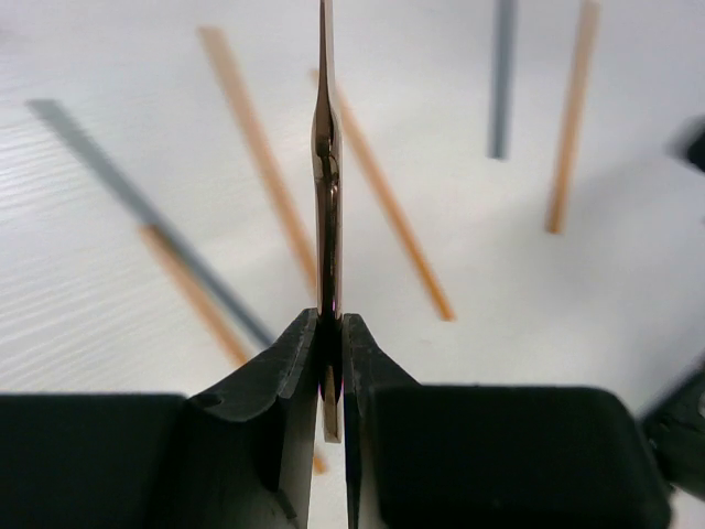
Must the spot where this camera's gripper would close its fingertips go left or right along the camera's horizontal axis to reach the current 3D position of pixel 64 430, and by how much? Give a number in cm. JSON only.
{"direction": "left", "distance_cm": 1.6}

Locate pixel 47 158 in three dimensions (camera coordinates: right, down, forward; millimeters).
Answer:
(-144, -54, 204)

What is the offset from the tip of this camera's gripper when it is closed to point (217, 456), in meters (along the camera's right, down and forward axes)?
(-0.009, 0.004, -0.101)

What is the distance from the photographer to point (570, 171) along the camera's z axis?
34.8cm

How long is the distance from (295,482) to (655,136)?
44.9 cm

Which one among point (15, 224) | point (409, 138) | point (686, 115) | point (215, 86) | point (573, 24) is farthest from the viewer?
point (686, 115)

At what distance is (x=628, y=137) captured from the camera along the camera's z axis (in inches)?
14.70

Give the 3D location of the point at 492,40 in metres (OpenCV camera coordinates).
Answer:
(0.103, -0.165, 0.303)

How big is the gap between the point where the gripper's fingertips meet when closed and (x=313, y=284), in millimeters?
119

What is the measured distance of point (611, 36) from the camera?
13.84 inches

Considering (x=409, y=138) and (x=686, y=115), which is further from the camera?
(x=686, y=115)

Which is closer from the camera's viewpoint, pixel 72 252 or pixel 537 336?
pixel 72 252

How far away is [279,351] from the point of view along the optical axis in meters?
0.10

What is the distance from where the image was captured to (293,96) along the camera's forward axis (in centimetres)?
25.0

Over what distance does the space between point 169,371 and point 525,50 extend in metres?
0.33

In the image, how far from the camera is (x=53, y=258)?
209 mm

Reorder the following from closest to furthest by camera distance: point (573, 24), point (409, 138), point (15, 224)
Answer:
1. point (15, 224)
2. point (409, 138)
3. point (573, 24)

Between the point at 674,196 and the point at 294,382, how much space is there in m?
0.47

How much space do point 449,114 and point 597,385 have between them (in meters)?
0.28

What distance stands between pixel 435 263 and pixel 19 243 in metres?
0.24

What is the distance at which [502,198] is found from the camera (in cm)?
32.2

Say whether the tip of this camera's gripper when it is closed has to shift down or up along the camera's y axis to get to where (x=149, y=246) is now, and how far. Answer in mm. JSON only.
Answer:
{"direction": "up", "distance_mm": 30}

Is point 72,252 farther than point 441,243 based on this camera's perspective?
No

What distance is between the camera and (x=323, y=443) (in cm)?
28.1

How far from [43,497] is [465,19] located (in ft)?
1.11

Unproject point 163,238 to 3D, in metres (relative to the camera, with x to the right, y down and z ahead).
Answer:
(-0.099, -0.018, 0.229)

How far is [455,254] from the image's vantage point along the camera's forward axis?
0.31 metres
